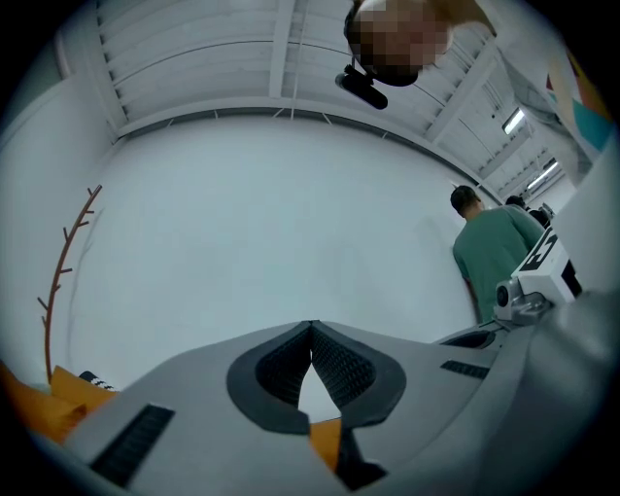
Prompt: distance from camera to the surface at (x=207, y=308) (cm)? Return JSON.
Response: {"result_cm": 45.9}

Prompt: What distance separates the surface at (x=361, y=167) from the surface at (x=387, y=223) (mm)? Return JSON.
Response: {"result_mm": 525}

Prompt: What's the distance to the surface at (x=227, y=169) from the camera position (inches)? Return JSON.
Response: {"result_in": 30.8}

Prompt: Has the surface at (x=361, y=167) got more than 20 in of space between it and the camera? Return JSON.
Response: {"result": true}

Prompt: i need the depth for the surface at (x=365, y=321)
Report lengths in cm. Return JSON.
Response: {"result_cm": 53.8}

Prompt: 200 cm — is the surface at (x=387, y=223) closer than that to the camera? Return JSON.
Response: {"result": true}

